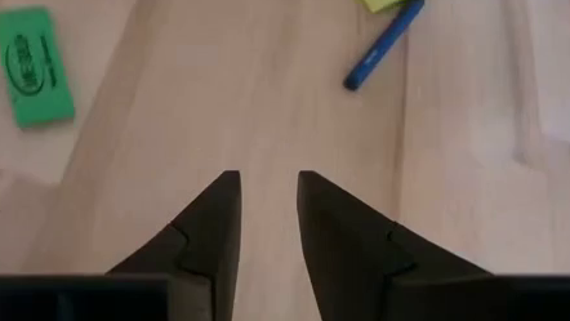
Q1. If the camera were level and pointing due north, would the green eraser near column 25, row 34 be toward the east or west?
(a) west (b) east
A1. (a) west

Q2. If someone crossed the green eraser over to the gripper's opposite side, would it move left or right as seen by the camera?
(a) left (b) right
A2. (b) right

